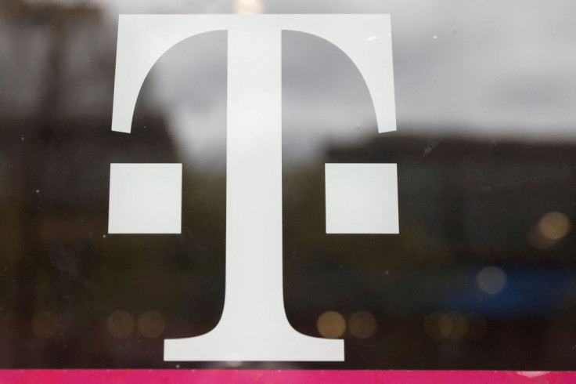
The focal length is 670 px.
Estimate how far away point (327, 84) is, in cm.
49.8
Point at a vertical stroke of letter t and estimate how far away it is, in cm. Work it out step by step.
Pixel: (254, 161)
Opposite edges: (254, 15), (254, 360)
Size in pixels = 360 - 15 = 345 px
Real size: about 25.2 cm
Depth = focal length * real size / size in pixels = 670 * 25.2 / 345 = 48.9 cm
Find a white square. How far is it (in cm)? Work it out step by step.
Pixel: (361, 198)
Opposite edges: (325, 185), (397, 211)
Size in pixels = sqrt((397 - 325)^2 + (211 - 185)^2) = 77 px
Real size: about 5.6 cm
Depth = focal length * real size / size in pixels = 670 * 5.6 / 77 = 48.7 cm
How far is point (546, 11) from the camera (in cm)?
50.4
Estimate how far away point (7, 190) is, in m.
0.491
